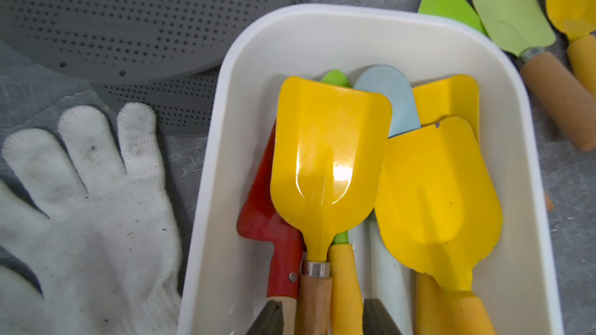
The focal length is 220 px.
Input: To touch the white glove @ column 85, row 220 and then the wooden handle @ column 313, row 320, should the gripper travel to the left or right?
Output: right
Input: Which appears later when sweeping across the photo from right to left, the wooden handle @ column 313, row 320 or the white glove @ column 85, row 220?
Output: the white glove
